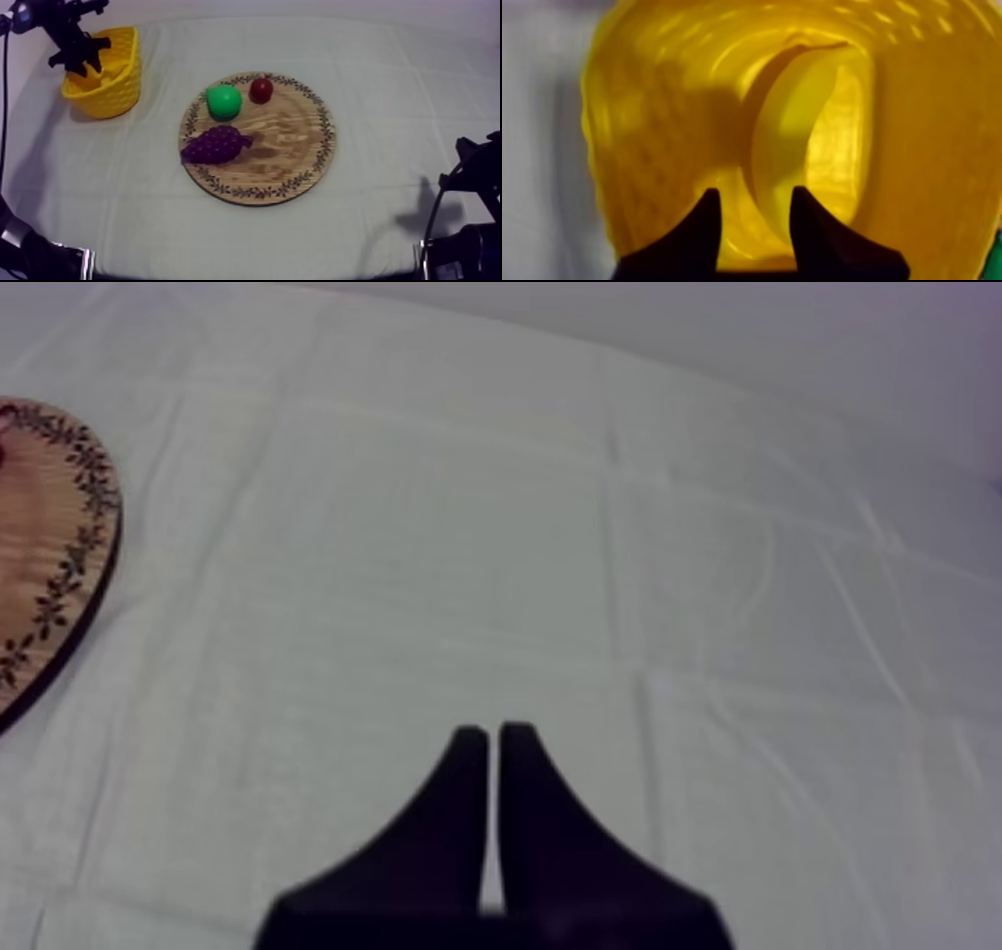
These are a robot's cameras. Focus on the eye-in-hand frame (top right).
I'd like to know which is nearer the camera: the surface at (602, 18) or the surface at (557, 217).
surface at (602, 18)
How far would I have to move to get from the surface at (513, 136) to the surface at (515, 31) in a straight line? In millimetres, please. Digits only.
100
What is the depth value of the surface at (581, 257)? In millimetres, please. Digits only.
233
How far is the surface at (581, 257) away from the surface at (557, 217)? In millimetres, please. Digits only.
47
